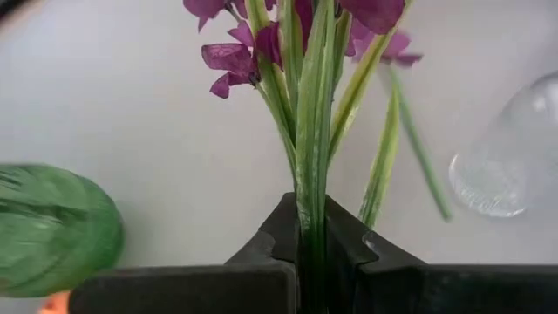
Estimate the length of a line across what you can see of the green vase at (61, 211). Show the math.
Physical span ≈ 7.0 cm
Edge pixels: (61, 169), (61, 290)
Apparent span = 290 − 169 = 121 px
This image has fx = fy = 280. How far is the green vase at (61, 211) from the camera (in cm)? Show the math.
Distance from the camera = focal length × physical span ÷ apparent span = 280 × 7.0 ÷ 121 = 16.2 cm
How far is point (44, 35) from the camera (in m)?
0.341
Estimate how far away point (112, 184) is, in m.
0.241
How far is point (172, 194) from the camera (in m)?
0.235
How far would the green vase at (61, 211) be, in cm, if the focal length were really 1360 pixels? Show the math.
Distance from the camera = focal length × physical span ÷ apparent span = 1360 × 7.0 ÷ 121 = 78.7 cm
